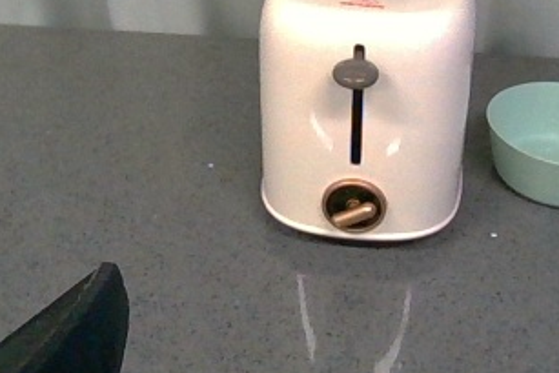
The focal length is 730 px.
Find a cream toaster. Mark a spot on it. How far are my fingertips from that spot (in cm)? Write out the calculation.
Where the fingertips would meet: pixel (408, 294), depth ≈ 10.2 cm
Cream toaster: pixel (365, 62), depth ≈ 38.1 cm
Ahead = object depth - fingertip depth = 38.1 - 10.2 = 27.9 cm
Right of the fingertips ≈ 0.2 cm
Down from the fingertips ≈ -6.2 cm
Straight-line distance = sqrt(ahead^2 + right^2 + down^2) = sqrt(27.9^2 + 0.2^2 + (-6.2)^2) = 28.6 cm
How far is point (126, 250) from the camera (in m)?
0.470
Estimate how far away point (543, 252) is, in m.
0.477
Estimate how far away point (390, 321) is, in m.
0.421
